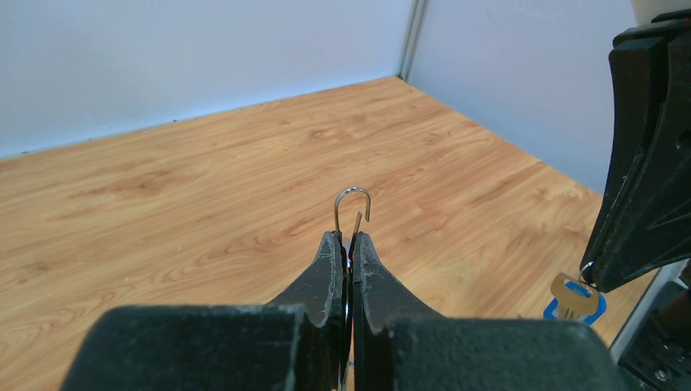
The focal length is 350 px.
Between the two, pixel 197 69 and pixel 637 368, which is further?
pixel 197 69

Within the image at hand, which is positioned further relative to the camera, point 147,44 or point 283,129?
point 283,129

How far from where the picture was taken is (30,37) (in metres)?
0.48

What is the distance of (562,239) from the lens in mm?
558

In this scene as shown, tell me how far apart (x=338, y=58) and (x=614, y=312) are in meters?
0.72

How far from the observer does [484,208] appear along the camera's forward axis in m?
0.59

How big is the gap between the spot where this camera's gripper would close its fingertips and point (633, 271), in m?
0.15

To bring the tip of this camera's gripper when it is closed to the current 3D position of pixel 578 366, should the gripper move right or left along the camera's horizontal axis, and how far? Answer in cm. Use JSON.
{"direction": "right", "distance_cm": 2.1}

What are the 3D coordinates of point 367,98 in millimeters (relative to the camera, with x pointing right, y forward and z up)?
(38, 838, 240)

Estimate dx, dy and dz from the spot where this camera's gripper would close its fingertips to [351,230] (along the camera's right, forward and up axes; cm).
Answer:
(0.1, 35.4, -2.8)

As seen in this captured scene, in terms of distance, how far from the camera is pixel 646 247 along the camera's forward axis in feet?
0.56

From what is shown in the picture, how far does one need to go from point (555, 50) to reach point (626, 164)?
657 millimetres

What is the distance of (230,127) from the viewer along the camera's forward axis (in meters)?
0.66

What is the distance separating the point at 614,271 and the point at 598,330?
1.119 ft

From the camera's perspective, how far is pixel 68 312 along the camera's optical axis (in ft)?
1.18

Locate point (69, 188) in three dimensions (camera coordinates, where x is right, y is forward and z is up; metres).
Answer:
(-0.397, 0.490, 0.015)

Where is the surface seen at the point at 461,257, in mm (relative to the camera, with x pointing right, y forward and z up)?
(155, 496, -83)

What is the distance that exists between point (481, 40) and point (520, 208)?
439 mm

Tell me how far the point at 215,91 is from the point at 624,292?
0.76 m

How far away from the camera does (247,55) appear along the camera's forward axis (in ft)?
2.26

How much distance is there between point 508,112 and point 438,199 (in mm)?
379

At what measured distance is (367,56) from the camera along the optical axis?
88.9 cm

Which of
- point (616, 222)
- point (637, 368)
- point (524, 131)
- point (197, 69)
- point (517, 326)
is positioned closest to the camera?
point (517, 326)

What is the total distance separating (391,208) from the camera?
0.55 metres

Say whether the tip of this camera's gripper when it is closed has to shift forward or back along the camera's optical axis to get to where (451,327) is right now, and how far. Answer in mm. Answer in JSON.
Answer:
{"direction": "back", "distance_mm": 117}

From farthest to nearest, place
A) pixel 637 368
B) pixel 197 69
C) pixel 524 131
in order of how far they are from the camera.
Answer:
pixel 524 131 → pixel 197 69 → pixel 637 368

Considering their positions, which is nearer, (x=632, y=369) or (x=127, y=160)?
(x=632, y=369)
